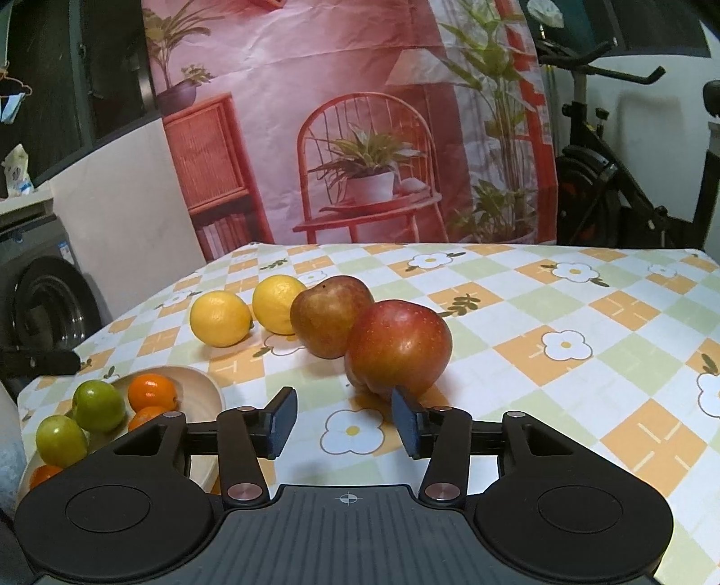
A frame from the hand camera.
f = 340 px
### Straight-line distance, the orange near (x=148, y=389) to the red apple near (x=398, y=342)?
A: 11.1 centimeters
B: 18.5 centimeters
B

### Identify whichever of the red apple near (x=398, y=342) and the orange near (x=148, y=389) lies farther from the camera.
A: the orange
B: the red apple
A

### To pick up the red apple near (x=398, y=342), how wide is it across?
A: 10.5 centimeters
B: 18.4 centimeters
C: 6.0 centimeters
C

